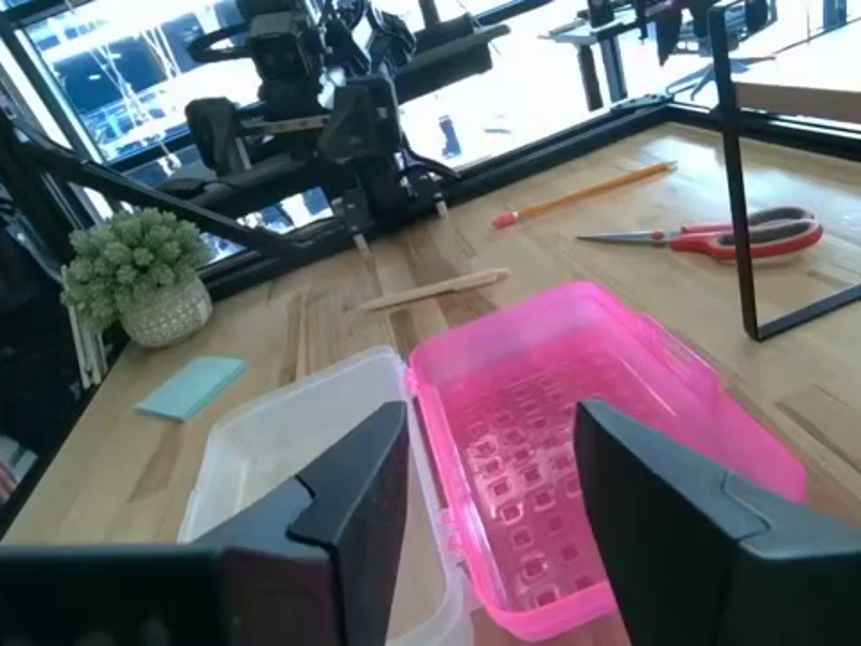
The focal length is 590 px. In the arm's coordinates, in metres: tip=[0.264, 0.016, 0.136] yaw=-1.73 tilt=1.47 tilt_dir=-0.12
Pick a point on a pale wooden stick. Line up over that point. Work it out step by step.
Pale wooden stick: at (488, 277)
Spot straight below the gripper: below the image
Offset right in the image ≈ -0.017 m
Offset up in the image ≈ 0.388 m
Image right, in the arm's axes = (cos(yaw), sin(yaw)) = (cos(-1.73), sin(-1.73)) = (-0.159, -0.987)
Image up, in the arm's axes = (-sin(yaw), cos(yaw)) = (0.987, -0.159)
Move = offset right · image right + offset up · image up = -0.017 · (-0.159, -0.987) + 0.388 · (0.987, -0.159) = (0.386, -0.045) m
New position = tip + move = (0.264, 0.016) + (0.386, -0.045) = (0.650, -0.029) m
Length of the move = √(0.386² + (-0.045)²) = 0.389 m
Lined up before the move (within 0.02 m)? 0.389 ≥ 0.02, so no
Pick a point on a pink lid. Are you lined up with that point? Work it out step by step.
Pink lid: at (564, 350)
Spot straight below the gripper: below the image
Offset right in the image ≈ 0.023 m
Offset up in the image ≈ 0.246 m
Image right, in the arm's axes = (cos(yaw), sin(yaw)) = (cos(-1.73), sin(-1.73)) = (-0.159, -0.987)
Image up, in the arm's axes = (-sin(yaw), cos(yaw)) = (0.987, -0.159)
Move = offset right · image right + offset up · image up = 0.023 · (-0.159, -0.987) + 0.246 · (0.987, -0.159) = (0.239, -0.062) m
New position = tip + move = (0.264, 0.016) + (0.239, -0.062) = (0.503, -0.046) m
Length of the move = √(0.239² + (-0.062)²) = 0.247 m
Lined up (within 0.02 m)? 0.247 ≥ 0.02, so no
